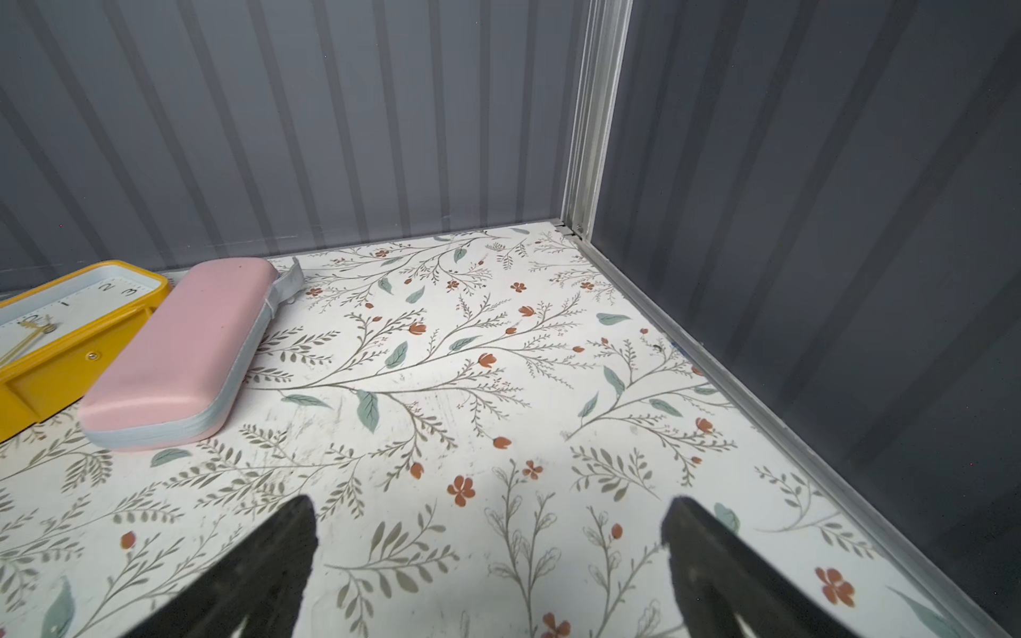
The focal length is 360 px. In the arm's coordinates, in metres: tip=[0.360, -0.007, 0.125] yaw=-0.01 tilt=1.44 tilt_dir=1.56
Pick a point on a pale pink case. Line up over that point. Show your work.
Pale pink case: pixel (183, 352)
Spot straight below the gripper: below the image
Offset right in the image ≈ -0.209 m
Offset up in the image ≈ 0.132 m
Image right, in the arm's axes = (cos(yaw), sin(yaw)) = (cos(-0.01), sin(-0.01)) = (1.000, -0.010)
Image up, in the arm's axes = (-sin(yaw), cos(yaw)) = (0.010, 1.000)
Move = offset right × image right + offset up × image up = -0.209 × (1.000, -0.010) + 0.132 × (0.010, 1.000) = (-0.208, 0.134) m
New position = tip + move = (0.360, -0.007) + (-0.208, 0.134) = (0.152, 0.127) m
Length of the move = √((-0.208)² + 0.134²) = 0.247 m
Lined up to begin with (within 0.02 m)? 0.247 ≥ 0.02, so no
